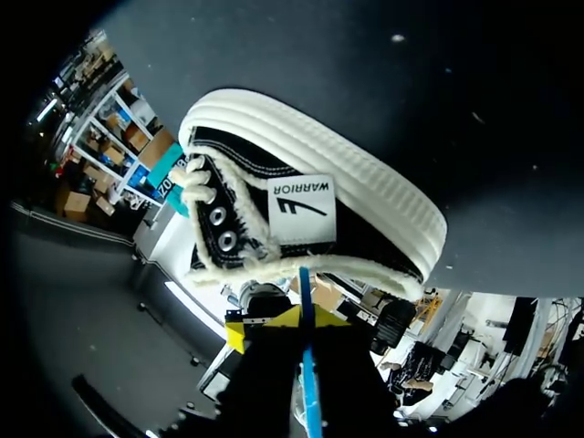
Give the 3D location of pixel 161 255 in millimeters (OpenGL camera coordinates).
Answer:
(-3015, -484, -3187)

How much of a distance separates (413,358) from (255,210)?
1940 mm

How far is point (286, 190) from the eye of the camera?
3.85 inches

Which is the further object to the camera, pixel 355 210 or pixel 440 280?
pixel 440 280

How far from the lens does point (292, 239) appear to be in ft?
0.327

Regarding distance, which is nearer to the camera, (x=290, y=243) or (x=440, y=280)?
(x=290, y=243)

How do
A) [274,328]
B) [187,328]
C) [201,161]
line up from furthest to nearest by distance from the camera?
[187,328] → [201,161] → [274,328]

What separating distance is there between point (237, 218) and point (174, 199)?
0.431 meters

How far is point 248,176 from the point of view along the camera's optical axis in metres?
0.109

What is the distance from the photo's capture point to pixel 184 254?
11.061 ft

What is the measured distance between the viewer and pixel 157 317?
2.668m

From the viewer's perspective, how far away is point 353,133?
92mm

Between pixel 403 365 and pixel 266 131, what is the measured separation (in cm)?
199.3

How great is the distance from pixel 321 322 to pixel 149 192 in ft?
12.349

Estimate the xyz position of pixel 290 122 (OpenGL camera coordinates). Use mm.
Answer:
(-8, 66, -101)

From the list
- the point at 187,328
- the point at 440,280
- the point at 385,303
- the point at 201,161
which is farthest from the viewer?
the point at 187,328

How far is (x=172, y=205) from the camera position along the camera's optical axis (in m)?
0.404

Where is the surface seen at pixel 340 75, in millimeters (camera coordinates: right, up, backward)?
(16, 69, -62)

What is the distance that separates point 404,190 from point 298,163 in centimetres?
6.1

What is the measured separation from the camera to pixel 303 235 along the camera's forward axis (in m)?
0.099

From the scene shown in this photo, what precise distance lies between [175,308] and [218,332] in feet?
3.178

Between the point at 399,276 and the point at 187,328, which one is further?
the point at 187,328

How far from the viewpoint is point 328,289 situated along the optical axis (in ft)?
5.753
